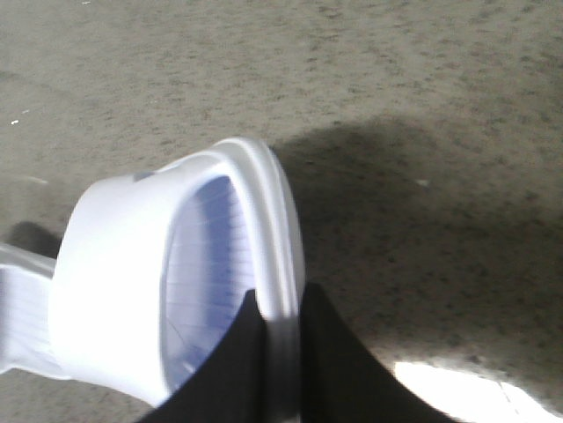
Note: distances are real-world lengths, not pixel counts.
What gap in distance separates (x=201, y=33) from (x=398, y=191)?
0.184 m

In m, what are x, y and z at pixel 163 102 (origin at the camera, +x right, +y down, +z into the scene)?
(-0.088, -0.072, 0.313)

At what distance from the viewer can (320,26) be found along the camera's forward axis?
0.769 feet

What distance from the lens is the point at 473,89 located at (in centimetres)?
18.2

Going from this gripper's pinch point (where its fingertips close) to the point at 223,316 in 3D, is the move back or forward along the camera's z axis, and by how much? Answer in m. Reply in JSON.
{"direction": "forward", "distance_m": 0.031}

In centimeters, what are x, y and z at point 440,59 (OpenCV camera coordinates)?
(6.9, -6.3, 19.2)

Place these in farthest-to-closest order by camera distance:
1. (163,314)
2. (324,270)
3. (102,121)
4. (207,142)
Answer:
(102,121)
(207,142)
(324,270)
(163,314)

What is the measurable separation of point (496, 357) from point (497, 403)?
16 millimetres

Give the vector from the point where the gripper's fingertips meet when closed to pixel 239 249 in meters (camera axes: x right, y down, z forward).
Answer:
(-0.016, -0.015, 0.031)

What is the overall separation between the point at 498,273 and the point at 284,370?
0.355 ft

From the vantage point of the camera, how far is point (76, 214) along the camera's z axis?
15.4 cm

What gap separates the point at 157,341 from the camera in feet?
0.407

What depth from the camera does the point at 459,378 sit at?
0.170 m

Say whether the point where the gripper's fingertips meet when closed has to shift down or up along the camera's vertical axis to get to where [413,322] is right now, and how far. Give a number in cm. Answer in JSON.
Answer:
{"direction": "down", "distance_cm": 1.9}

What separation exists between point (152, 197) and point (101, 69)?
0.283m

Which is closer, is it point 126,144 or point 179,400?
point 179,400

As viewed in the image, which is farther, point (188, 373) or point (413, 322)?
point (413, 322)

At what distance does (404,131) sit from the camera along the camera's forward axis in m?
0.198

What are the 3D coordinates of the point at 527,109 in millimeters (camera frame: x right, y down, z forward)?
(94, -36, 168)

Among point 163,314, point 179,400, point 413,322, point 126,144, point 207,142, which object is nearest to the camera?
point 179,400

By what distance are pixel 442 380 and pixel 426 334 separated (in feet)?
0.059

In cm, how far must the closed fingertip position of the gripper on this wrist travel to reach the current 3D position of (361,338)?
9.2

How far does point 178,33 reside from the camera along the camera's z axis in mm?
312

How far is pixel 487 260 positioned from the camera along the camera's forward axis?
170 mm

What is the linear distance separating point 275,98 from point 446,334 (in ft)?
0.498

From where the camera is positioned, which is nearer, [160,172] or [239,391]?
[239,391]

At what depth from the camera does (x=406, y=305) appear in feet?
0.611
